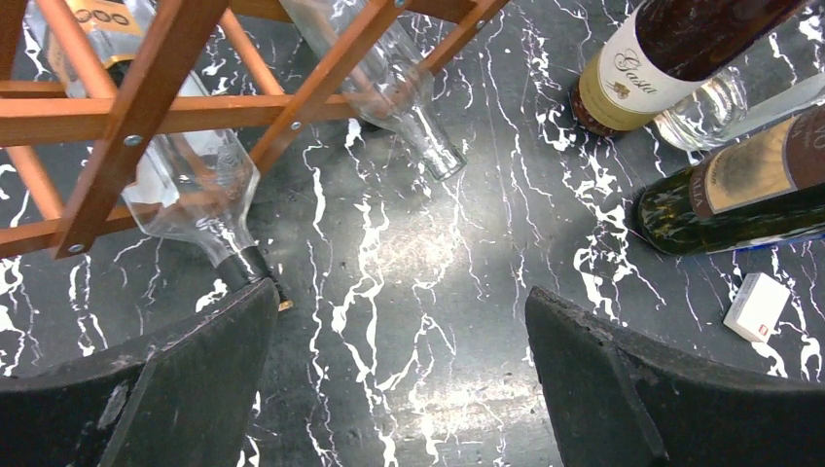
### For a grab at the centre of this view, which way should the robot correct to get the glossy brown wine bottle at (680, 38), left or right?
right

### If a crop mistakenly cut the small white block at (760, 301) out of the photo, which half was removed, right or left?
right

